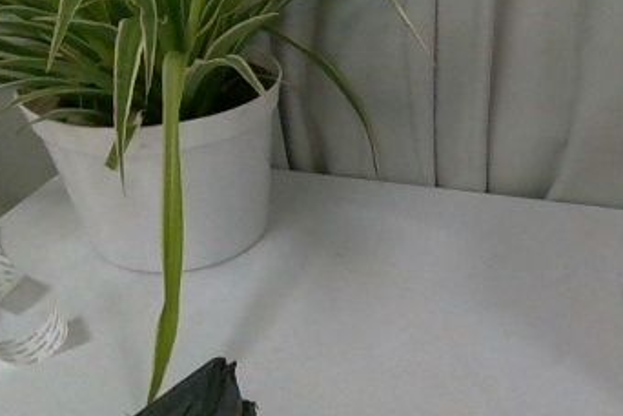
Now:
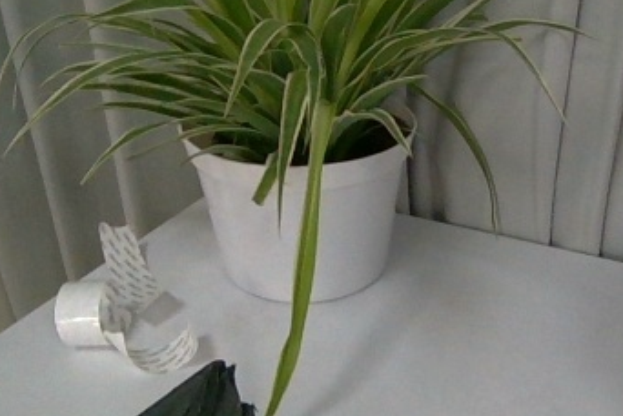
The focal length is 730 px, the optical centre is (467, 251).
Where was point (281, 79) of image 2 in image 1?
[115, 28]
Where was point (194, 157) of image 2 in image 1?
[33, 125]
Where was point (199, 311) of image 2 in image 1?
[67, 293]
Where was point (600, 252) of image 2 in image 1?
[486, 188]
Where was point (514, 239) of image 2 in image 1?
[399, 184]
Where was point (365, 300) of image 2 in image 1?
[248, 261]
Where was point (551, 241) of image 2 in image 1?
[436, 182]
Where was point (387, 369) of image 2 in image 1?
[278, 328]
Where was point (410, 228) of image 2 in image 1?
[290, 183]
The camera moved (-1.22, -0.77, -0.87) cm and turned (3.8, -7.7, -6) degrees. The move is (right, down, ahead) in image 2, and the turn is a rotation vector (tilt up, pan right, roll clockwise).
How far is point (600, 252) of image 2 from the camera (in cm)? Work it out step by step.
Match in image 1: (486, 188)
Lens distortion: small
Without the rotation = (486, 188) rotated by (-3.8, 7.7, 6) degrees = (589, 244)
Shift in x = 589 − 600 = -11 px
Pixels from centre = 589 − 467 = 122 px
Depth = (focal length × move right − pixels from centre × move ahead) ÷ shift = (730 × (-1.22) − 122 × (-0.87)) ÷ (-11) = (-890.6 − (-106.14)) ÷ (-11) = -784.46 ÷ (-11) = 71.3 cm
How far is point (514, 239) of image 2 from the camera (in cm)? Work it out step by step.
Match in image 1: (399, 184)
Lens distortion: small
Without the rotation = (399, 184) rotated by (-3.8, 7.7, 6) degrees = (502, 231)
Shift in x = 502 − 514 = -12 px
Pixels from centre = 502 − 467 = 35 px
Depth = (focal length × move right − pixels from centre × move ahead) ÷ shift = (730 × (-1.22) − 35 × (-0.87)) ÷ (-12) = (-890.6 − (-30.45)) ÷ (-12) = -860.15 ÷ (-12) = 71.7 cm
